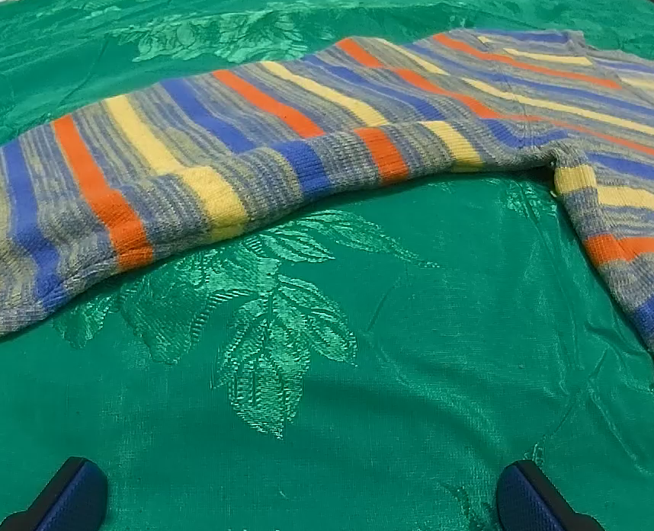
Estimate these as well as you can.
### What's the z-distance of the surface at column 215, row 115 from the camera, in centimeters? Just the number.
19.8

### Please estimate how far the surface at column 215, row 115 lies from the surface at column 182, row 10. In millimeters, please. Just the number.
261

